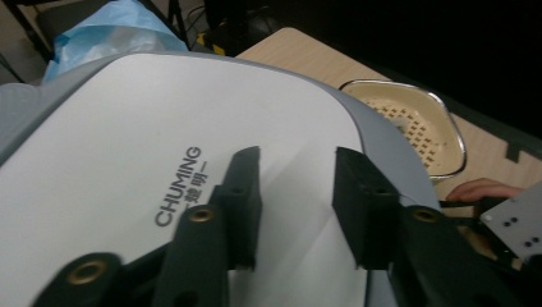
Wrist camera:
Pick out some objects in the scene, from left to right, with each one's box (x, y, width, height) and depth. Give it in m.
blue plastic bag: [42, 0, 146, 82]; 0.160 m
beige plastic basket: [339, 79, 128, 101]; 0.350 m

